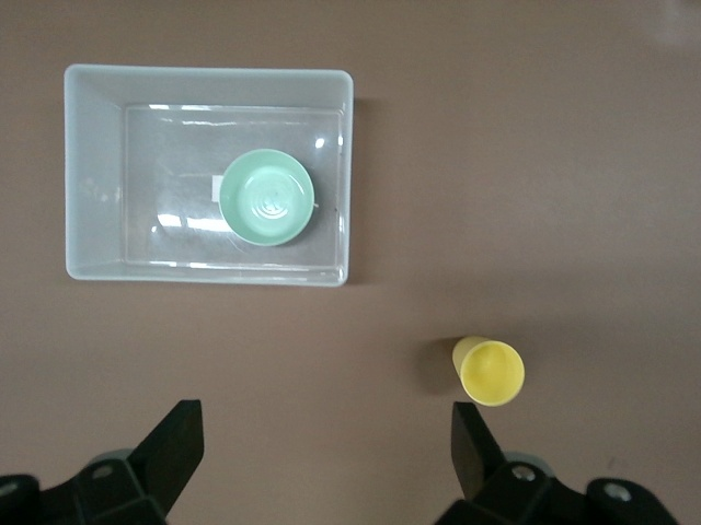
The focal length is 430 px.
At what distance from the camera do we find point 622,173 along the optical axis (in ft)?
1.881

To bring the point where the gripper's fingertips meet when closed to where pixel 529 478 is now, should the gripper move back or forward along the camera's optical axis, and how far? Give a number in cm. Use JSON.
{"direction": "back", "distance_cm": 6.3}

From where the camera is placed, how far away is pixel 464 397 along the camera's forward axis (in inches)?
23.20

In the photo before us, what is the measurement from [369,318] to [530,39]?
433mm

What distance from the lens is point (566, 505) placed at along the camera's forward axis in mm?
99

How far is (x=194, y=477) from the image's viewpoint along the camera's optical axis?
0.594 metres

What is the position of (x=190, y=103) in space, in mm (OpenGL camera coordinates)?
(-217, 218, -560)

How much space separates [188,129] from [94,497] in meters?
0.553

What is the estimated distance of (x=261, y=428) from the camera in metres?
0.590

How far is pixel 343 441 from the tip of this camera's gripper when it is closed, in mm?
464

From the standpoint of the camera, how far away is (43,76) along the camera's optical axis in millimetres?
562

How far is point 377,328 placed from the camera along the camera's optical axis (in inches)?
22.96

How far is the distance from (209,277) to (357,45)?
1.197 ft

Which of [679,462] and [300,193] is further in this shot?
[679,462]

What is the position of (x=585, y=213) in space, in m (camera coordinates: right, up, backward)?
(0.316, 0.073, -0.576)

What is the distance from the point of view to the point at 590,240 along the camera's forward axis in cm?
57.8

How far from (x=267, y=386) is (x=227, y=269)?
171mm

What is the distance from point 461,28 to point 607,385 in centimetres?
52.9

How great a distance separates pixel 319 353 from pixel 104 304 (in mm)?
302

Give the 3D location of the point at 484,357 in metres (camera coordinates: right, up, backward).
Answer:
(0.176, -0.121, -0.570)

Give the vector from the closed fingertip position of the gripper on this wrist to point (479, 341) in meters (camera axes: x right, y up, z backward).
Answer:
(0.167, -0.031, -0.367)

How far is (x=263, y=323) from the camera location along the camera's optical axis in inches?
22.92

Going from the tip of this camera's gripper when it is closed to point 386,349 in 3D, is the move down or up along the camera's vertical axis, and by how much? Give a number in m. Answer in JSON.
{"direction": "down", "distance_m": 0.051}
